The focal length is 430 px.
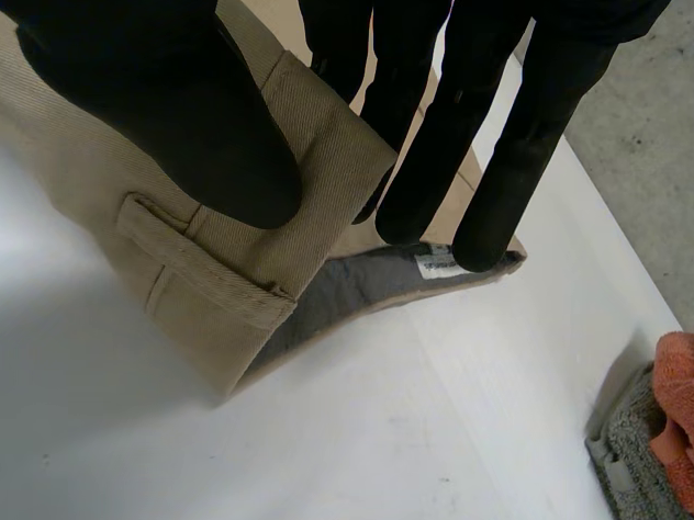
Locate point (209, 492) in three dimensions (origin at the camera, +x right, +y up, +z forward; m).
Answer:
(-0.053, -0.090, 0.166)

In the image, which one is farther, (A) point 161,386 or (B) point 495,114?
(B) point 495,114

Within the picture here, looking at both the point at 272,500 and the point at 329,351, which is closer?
the point at 272,500

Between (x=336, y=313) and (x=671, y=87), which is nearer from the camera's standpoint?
(x=336, y=313)

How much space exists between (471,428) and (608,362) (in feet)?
0.75

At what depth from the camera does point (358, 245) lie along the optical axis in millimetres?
262

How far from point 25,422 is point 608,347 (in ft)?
1.51

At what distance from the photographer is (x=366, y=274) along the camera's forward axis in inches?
10.13

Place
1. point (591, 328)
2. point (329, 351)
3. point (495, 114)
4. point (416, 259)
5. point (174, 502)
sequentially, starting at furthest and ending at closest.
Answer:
point (495, 114) > point (591, 328) > point (416, 259) > point (329, 351) > point (174, 502)

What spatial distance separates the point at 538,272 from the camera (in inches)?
15.62

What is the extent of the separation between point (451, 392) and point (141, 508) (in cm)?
17.4

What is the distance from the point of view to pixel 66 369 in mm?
156

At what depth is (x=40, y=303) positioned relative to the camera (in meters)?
0.16

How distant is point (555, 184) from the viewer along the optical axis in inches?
21.11

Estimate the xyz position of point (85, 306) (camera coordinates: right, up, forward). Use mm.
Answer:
(-102, -18, 166)

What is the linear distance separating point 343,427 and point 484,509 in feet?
0.33

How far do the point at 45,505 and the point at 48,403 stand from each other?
32 millimetres

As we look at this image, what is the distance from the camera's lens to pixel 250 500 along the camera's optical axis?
0.17m

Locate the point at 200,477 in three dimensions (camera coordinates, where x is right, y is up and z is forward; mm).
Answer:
(-57, -84, 166)

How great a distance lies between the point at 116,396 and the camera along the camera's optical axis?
0.529 ft

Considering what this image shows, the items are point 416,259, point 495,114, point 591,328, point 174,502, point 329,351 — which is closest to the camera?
point 174,502

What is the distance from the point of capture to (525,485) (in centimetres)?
26.6

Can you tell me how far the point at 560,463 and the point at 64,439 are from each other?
296 millimetres
